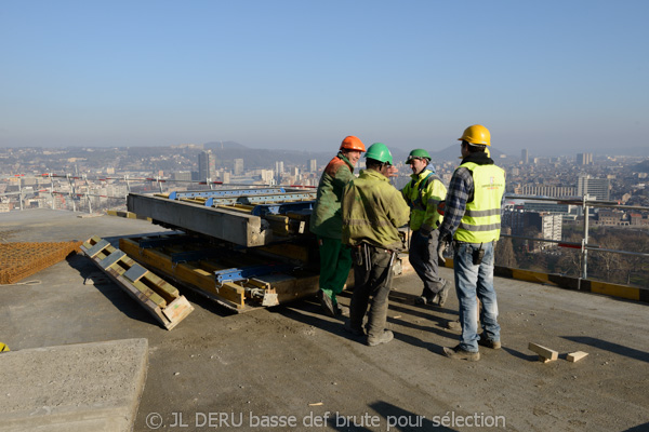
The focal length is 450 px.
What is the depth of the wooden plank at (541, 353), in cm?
405.1
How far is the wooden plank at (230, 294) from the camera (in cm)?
514.8
